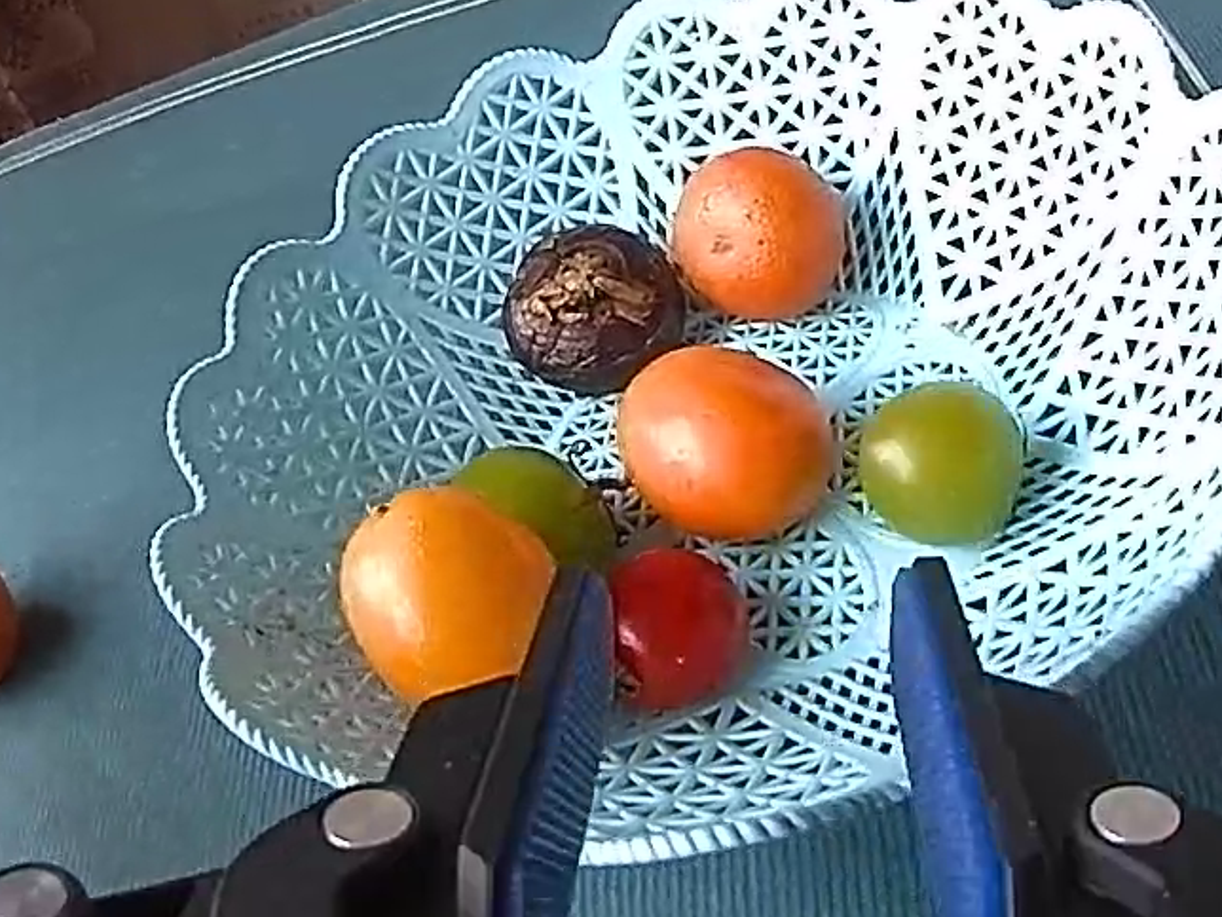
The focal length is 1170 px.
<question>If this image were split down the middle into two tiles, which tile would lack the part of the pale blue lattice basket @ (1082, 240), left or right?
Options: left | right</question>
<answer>left</answer>
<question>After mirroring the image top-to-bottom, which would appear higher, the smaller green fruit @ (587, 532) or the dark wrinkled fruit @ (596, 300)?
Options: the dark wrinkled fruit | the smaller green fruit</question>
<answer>the smaller green fruit</answer>
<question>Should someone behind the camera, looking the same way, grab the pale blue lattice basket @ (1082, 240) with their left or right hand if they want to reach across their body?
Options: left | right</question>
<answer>left</answer>
